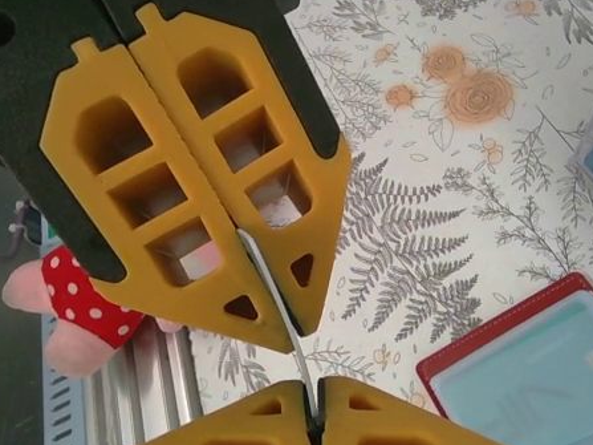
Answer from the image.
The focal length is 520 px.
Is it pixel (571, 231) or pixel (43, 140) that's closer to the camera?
Pixel (43, 140)
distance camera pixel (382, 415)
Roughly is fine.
8 centimeters
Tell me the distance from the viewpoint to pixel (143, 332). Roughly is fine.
40 centimeters
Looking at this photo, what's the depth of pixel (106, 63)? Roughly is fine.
8 centimeters
